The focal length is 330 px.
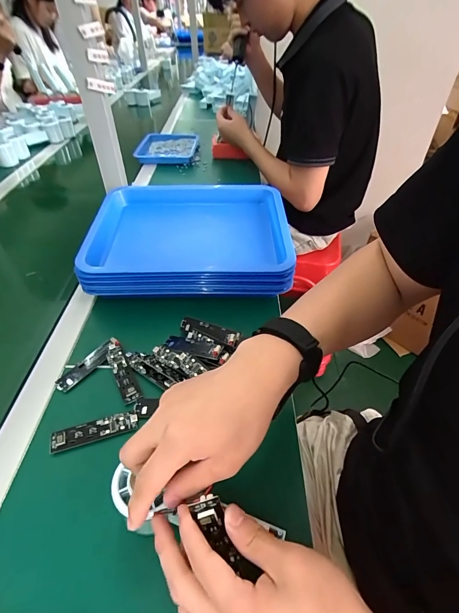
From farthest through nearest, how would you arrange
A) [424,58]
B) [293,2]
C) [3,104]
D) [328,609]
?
[3,104] → [424,58] → [293,2] → [328,609]

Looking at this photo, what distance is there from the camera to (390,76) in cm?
112.7

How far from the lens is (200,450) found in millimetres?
237

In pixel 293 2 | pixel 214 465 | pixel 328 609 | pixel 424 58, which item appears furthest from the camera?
pixel 424 58

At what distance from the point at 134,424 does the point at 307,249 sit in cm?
80.2

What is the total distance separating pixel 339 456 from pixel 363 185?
2.519ft

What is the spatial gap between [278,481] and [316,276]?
746 millimetres

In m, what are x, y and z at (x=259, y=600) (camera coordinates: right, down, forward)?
(0.018, 0.178, 0.198)

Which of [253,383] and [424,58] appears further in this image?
[424,58]

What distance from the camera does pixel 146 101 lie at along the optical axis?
4.861 ft

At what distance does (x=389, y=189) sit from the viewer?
4.997ft

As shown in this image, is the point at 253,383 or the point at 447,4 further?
the point at 447,4

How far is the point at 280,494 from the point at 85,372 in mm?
281

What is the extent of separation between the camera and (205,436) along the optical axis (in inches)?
9.31

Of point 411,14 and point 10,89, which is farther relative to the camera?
point 10,89

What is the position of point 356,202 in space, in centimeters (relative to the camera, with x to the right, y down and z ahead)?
(37.1, -30.4, 95.5)

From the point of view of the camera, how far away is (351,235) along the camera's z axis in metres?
1.612

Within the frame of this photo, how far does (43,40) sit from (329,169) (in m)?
1.847

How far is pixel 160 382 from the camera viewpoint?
0.413 metres

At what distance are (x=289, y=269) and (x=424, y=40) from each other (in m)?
1.190

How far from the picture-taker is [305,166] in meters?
0.748

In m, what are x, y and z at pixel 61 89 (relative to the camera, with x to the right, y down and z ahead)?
(-0.714, -0.921, 1.392)

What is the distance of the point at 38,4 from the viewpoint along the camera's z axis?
4.976 ft
